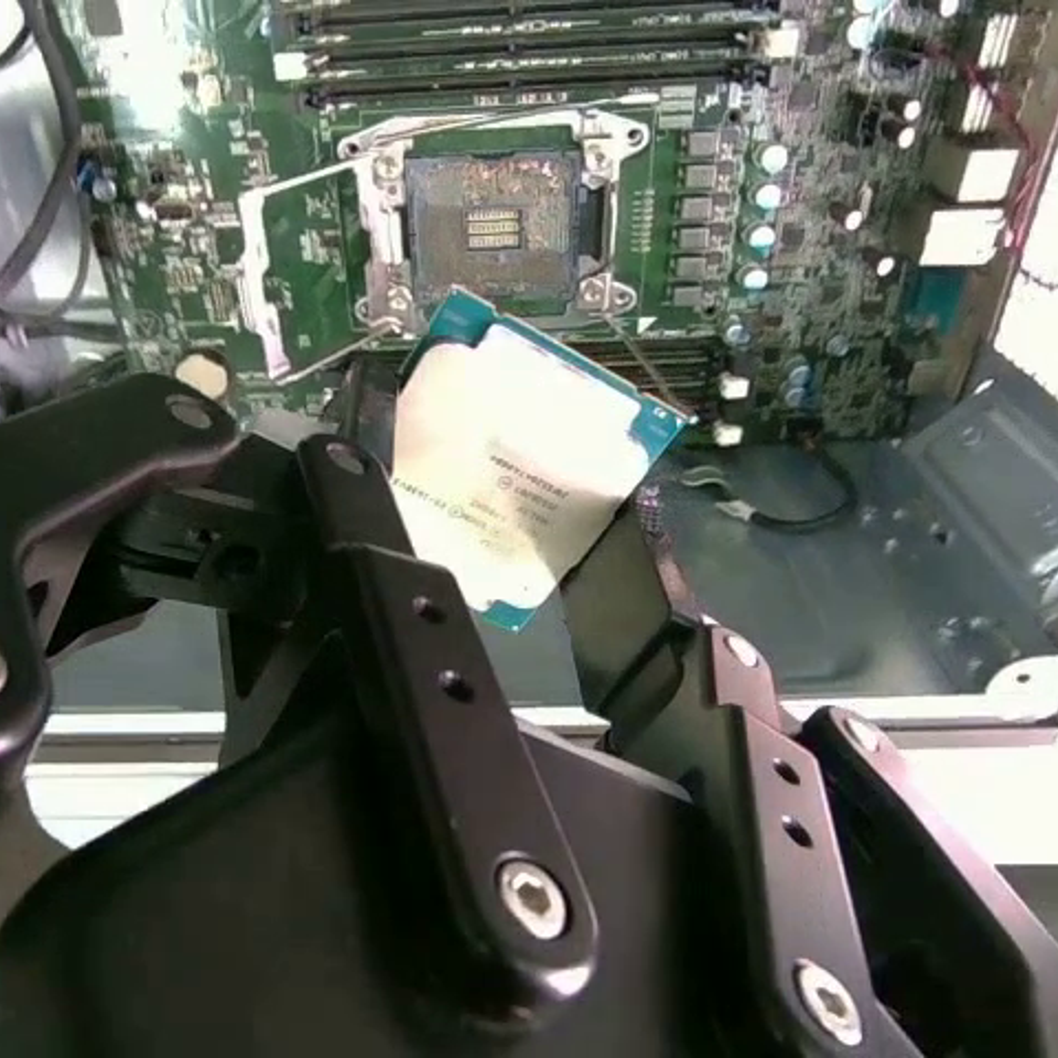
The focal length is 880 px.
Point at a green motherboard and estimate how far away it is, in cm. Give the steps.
Location: (697, 188)
Opposite edges: (95, 221), (999, 221)
Apparent size = 999 - 95 = 904 px
Physical size ≈ 29.9 cm
Depth = focal length · physical size / apparent size = 880 · 29.9 / 904 = 29.1 cm
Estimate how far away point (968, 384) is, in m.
0.30
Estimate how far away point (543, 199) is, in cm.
29.7
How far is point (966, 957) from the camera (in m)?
0.09
